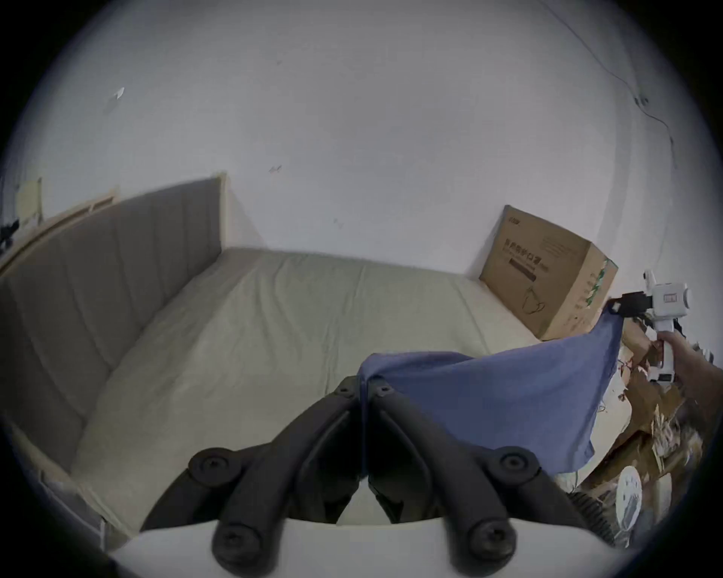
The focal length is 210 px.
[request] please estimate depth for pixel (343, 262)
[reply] ~102.0 centimetres
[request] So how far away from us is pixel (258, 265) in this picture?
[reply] ~84.6 centimetres
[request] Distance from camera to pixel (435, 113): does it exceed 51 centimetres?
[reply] Yes
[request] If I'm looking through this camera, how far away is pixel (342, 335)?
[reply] ~57.7 centimetres
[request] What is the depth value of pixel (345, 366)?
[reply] ~48.8 centimetres
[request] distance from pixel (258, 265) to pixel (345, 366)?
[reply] ~61.2 centimetres
